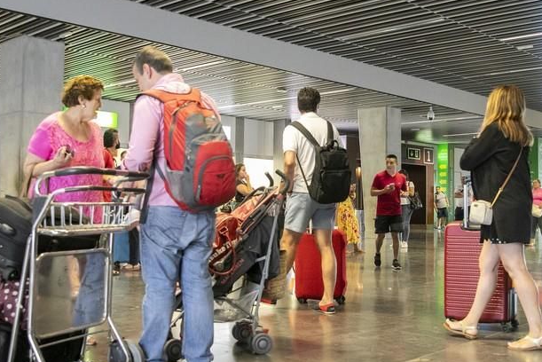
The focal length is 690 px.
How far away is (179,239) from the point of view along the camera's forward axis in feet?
10.5

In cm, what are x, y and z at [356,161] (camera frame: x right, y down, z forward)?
(320, -75, 2579)

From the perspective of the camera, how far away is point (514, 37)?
1127cm

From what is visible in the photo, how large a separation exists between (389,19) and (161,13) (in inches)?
132

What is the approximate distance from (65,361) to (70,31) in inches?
302

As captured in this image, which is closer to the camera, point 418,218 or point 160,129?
point 160,129

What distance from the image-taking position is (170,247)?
3.20 m

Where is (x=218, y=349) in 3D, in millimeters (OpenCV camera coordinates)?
(-297, 965, 3999)

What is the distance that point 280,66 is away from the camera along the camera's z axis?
39.5ft

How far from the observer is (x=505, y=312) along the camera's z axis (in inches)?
179

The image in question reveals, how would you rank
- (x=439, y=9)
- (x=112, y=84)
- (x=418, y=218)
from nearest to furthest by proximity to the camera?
(x=439, y=9) → (x=112, y=84) → (x=418, y=218)

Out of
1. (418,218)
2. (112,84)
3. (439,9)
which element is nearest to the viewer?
(439,9)

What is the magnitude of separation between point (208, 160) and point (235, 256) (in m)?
0.94

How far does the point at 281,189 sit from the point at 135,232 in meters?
5.04

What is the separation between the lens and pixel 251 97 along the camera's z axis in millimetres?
16913

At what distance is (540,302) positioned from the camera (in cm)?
590

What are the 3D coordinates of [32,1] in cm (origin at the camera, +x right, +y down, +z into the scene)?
(-293, -221, 879)

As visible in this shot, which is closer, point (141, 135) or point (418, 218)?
point (141, 135)

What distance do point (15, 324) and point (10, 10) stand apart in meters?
6.75

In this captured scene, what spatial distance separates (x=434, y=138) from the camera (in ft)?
89.0

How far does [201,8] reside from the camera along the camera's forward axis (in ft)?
32.8

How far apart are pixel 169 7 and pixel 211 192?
7.43 meters

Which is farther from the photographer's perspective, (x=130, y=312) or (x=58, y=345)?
(x=130, y=312)
